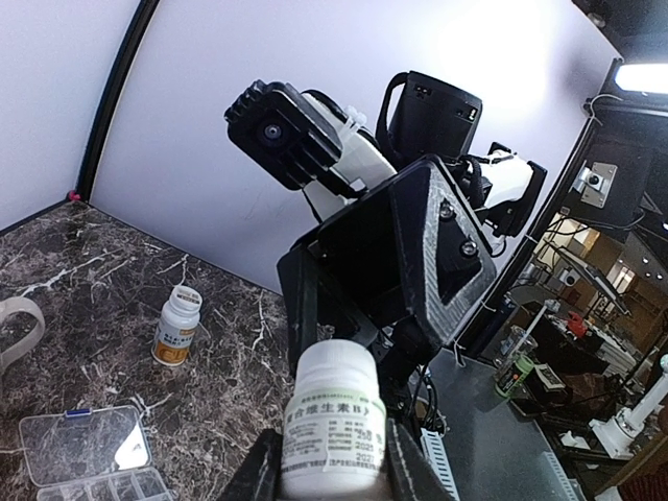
Between pixel [595, 409] and pixel [17, 286], which is further from where the shot was taken?

Pixel [595, 409]

depth of pixel [124, 426]
Report lengths in centimeters.

Roughly 31.9 centimetres

Pixel [159, 236] and pixel [550, 367]: which one is nearer to the camera?

Pixel [159, 236]

How much distance separates the camera from pixel [578, 400], in centimeters?

Roughly 256.1 centimetres

how far apart pixel [550, 367] and pixel [578, 400]
Report lengths in centimeters.

Roughly 44.2 centimetres

If I'm looking through this camera, how far away is pixel [81, 311], in centimeters?

Roughly 42.2 centimetres

